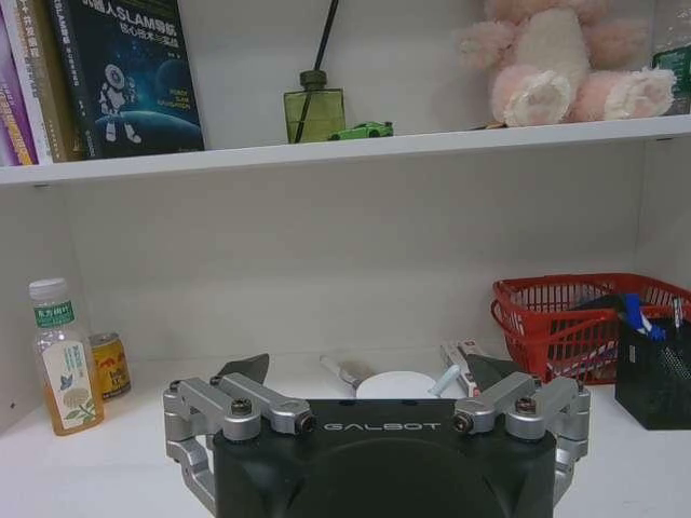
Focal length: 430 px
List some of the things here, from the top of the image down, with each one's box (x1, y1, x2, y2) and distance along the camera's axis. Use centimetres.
1. pink teddy bear: [459, 0, 675, 126]; 52.9 cm
2. dark blue book: [49, 0, 204, 159]; 55.3 cm
3. purple book: [0, 11, 38, 165]; 53.1 cm
4. green glass diffuser bottle: [284, 70, 346, 144]; 63.6 cm
5. green toy car: [328, 122, 394, 141]; 50.6 cm
6. red plastic basket: [491, 273, 691, 384]; 55.7 cm
7. clear tea bottle: [29, 278, 104, 436]; 53.8 cm
8. black mesh pen holder: [615, 318, 691, 430]; 46.7 cm
9. yellow can: [90, 332, 131, 400]; 62.9 cm
10. white round plate: [356, 371, 435, 399]; 43.5 cm

